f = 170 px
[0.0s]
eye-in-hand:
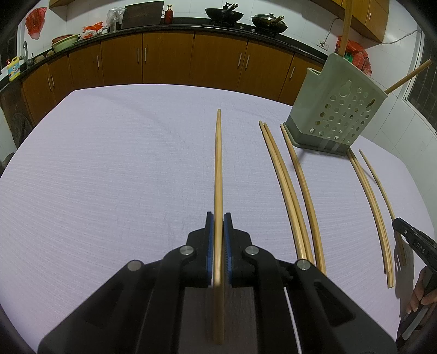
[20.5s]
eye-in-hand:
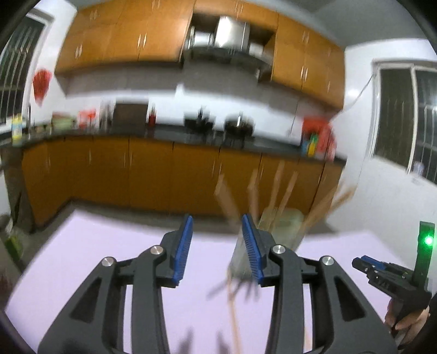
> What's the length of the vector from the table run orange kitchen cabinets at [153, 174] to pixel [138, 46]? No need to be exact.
A string stretched from the table run orange kitchen cabinets at [153, 174] to pixel [138, 46] would measure 1.27 m.
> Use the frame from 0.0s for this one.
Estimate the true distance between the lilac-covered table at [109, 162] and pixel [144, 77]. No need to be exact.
The distance of the lilac-covered table at [109, 162] from pixel [144, 77] is about 1.28 m.
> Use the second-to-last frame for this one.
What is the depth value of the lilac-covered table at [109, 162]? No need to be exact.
As far as I can tell, the lilac-covered table at [109, 162] is 0.15 m from the camera.
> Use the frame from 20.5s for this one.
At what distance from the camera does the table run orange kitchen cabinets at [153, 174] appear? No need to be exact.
The depth of the table run orange kitchen cabinets at [153, 174] is 1.34 m.
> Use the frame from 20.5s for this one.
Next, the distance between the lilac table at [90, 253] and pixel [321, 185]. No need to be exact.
The direct distance between the lilac table at [90, 253] and pixel [321, 185] works out to 2.03 m.
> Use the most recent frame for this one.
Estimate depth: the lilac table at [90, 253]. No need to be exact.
From where the picture was taken, the lilac table at [90, 253] is about 0.27 m away.
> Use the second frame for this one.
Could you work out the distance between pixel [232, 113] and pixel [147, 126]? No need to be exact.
Straight-line distance, pixel [232, 113] to pixel [147, 126]: 0.97 m.
